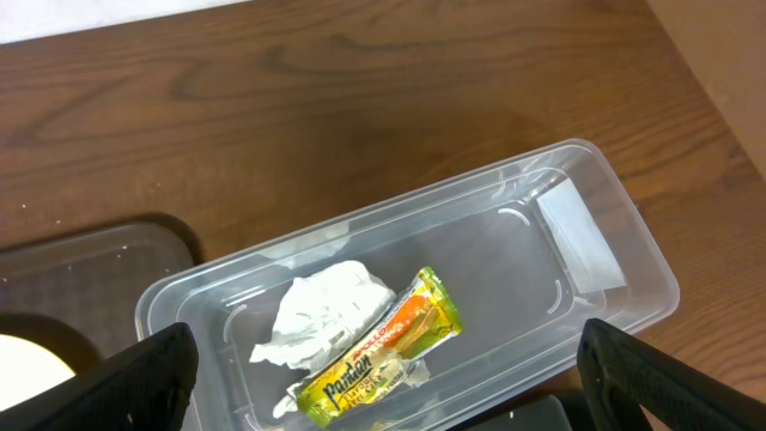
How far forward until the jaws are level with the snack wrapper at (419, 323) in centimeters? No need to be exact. 15
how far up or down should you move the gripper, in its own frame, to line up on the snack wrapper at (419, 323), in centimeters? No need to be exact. down 12
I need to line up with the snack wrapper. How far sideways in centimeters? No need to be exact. right 3
